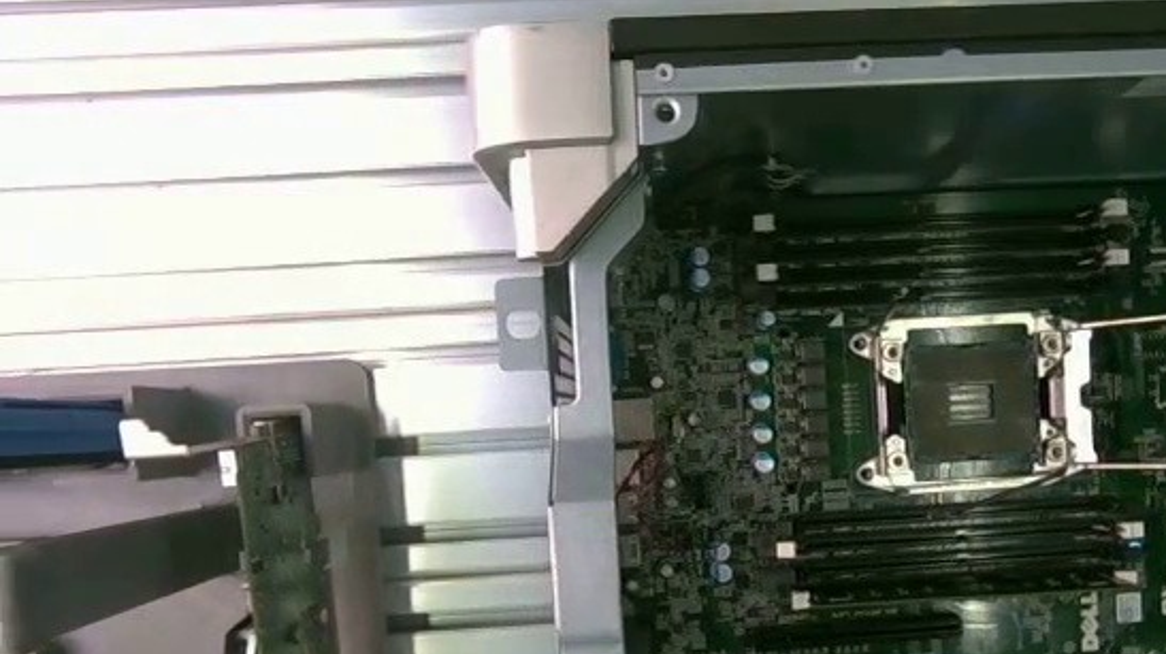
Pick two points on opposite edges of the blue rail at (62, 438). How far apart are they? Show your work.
Actual size ≈ 2.3 cm
Opposite edges: (62, 401), (62, 465)
Size in pixels = 465 - 401 = 64 px
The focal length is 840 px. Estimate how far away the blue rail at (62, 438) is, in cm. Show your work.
Distance = focal length * actual size / size in pixels = 840 * 2.3 / 64 = 30.2 cm
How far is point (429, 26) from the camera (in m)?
0.367
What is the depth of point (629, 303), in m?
0.357
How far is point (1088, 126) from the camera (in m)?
0.266
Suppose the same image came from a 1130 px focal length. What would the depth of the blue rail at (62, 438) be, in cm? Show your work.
Distance = focal length * actual size / size in pixels = 1130 * 2.3 / 64 = 40.6 cm
